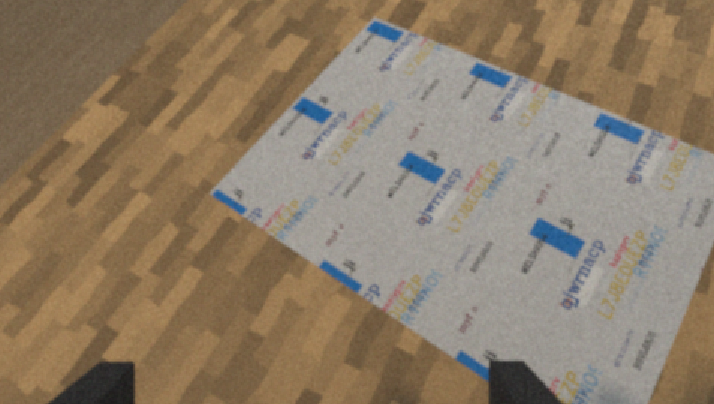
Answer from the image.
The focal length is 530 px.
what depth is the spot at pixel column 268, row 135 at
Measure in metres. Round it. Depth: 0.41 m.
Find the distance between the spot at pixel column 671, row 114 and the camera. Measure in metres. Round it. 0.37 m or so.
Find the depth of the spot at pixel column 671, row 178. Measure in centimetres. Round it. The spot at pixel column 671, row 178 sits about 35 cm away.
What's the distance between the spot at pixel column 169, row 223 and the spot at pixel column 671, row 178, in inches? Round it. Looks like 13 in.
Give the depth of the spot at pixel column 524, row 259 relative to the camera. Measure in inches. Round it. Estimated at 13 in.
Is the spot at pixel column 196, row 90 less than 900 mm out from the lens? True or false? True.
